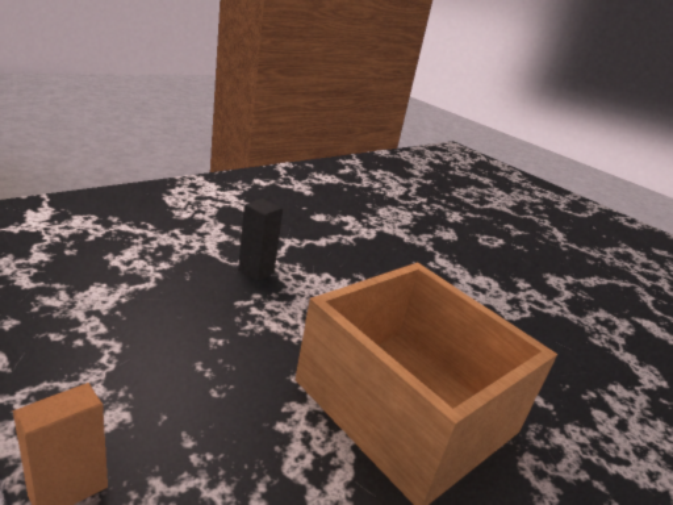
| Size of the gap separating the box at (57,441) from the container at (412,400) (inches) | 5.6 inches |
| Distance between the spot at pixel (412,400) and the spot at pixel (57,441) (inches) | 7.3 inches |
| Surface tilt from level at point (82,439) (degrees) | 90 deg |
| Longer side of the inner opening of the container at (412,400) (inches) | 4.5 inches |
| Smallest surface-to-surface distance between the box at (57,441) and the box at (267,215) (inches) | 8.9 inches |
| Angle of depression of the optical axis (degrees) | 29 deg |
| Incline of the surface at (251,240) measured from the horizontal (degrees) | 90 deg |
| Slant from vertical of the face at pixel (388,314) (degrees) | 0 deg |
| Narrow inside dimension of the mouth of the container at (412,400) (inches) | 3.9 inches |
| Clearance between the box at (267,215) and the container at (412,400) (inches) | 4.9 inches |
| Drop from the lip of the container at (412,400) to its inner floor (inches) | 2.7 inches |
